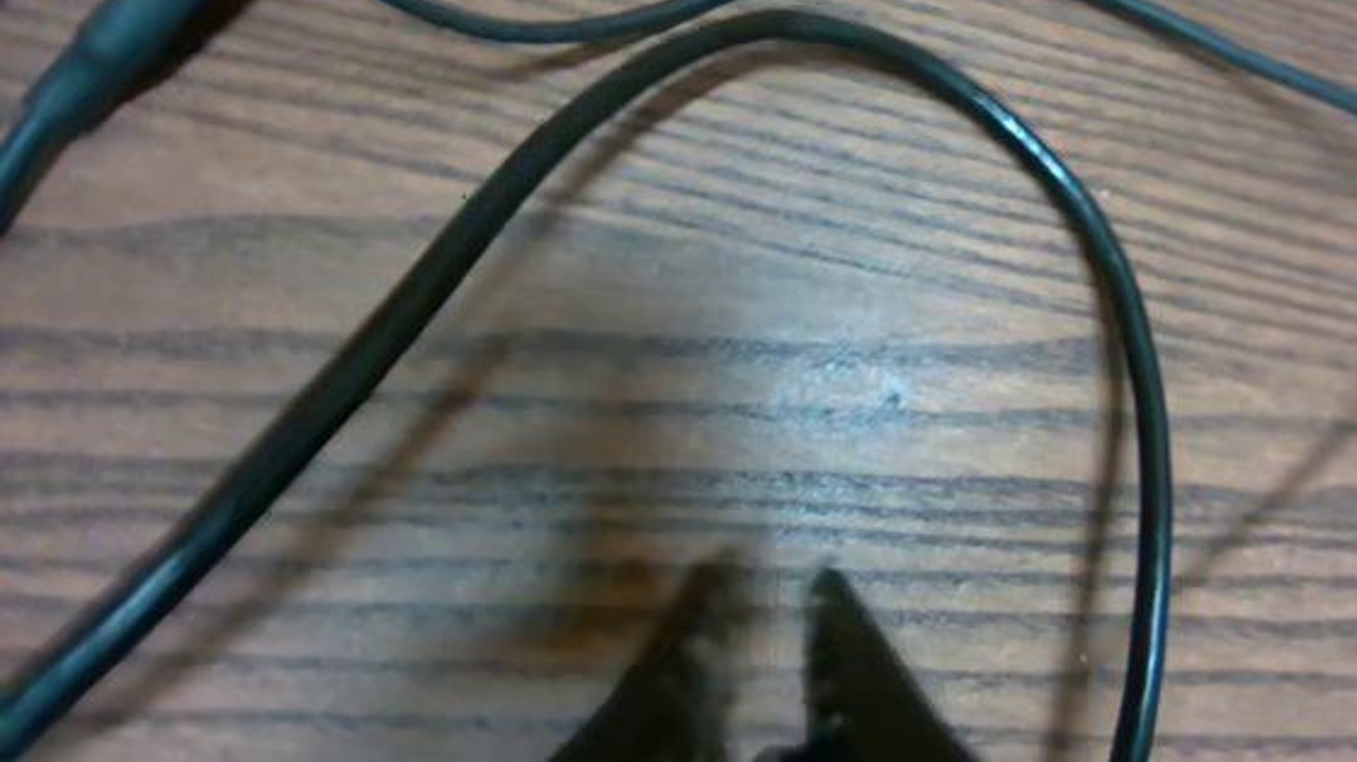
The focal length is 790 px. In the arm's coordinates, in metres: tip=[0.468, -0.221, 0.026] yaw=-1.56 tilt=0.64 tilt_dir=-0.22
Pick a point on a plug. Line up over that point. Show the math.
Plug: at (146, 10)
Going straight down, the gripper lands at: (741, 571)
Gap right in the image ≈ -0.092 m
Gap up in the image ≈ 0.083 m
Image right, in the arm's axes = (cos(yaw), sin(yaw)) = (cos(-1.56), sin(-1.56)) = (0.011, -1.000)
Image up, in the arm's axes = (-sin(yaw), cos(yaw)) = (1.000, 0.011)
Move = gap right × image right + gap up × image up = -0.092 × (0.011, -1.000) + 0.083 × (1.000, 0.011) = (0.082, 0.093) m
Target = tip + move = (0.468, -0.221) + (0.082, 0.093) = (0.550, -0.128) m
Length of the move = √(0.082² + 0.093²) = 0.124 m
Lined up before the move (within 0.02 m)? 0.124 ≥ 0.02, so no
